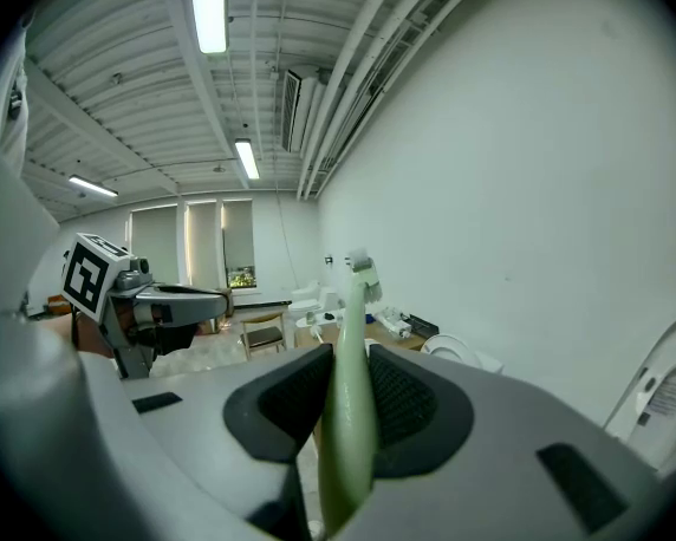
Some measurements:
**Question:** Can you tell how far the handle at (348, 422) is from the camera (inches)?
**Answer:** about 2.9in

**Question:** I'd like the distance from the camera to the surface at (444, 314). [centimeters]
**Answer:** about 93.9cm

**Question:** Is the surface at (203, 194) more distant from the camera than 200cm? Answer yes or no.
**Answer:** yes

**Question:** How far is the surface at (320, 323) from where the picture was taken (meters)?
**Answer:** about 1.822m

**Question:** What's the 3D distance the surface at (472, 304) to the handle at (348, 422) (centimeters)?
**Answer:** about 96.2cm

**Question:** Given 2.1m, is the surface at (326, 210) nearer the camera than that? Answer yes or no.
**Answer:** no

